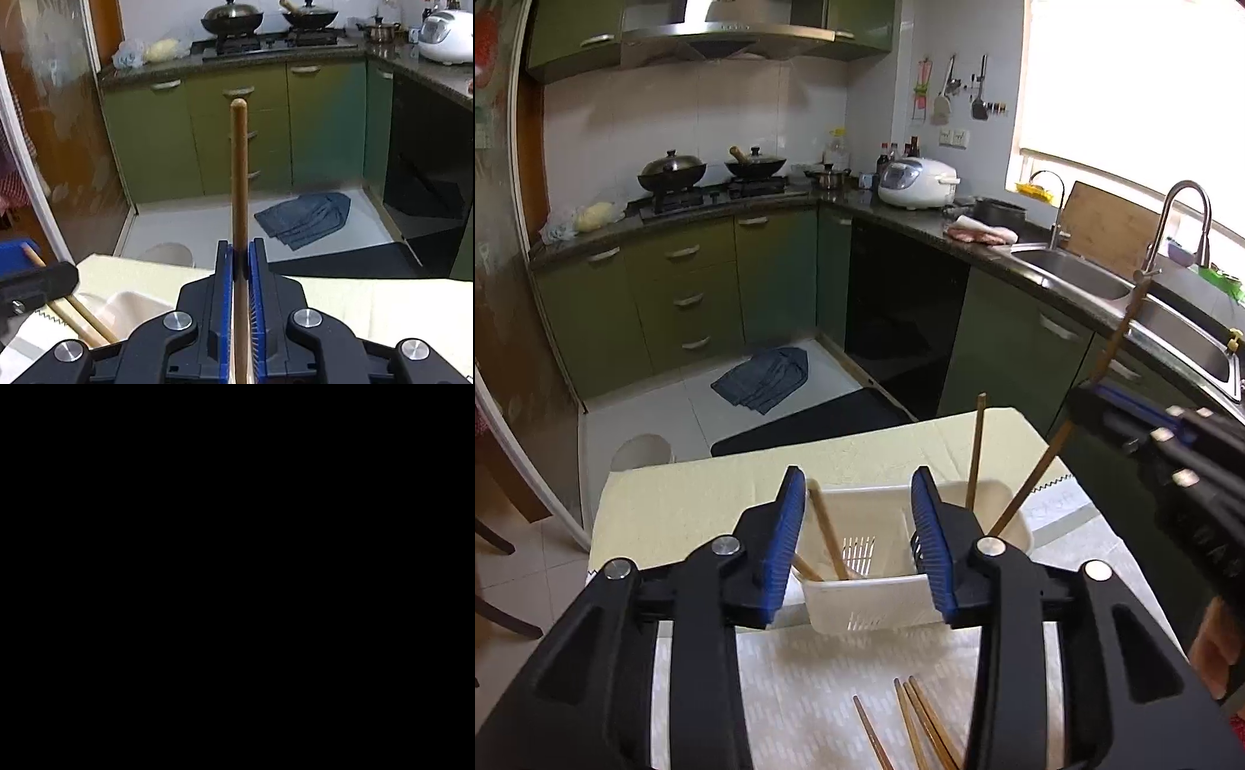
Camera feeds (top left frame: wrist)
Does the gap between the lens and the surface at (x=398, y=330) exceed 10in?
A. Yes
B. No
A
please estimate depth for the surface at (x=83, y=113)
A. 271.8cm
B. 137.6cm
B
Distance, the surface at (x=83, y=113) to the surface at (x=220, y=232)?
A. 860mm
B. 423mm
A
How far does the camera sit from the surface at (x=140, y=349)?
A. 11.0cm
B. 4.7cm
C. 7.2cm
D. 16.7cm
C
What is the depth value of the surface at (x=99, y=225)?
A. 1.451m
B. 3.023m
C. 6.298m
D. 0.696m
A
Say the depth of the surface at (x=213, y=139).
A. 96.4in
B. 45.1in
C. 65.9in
C
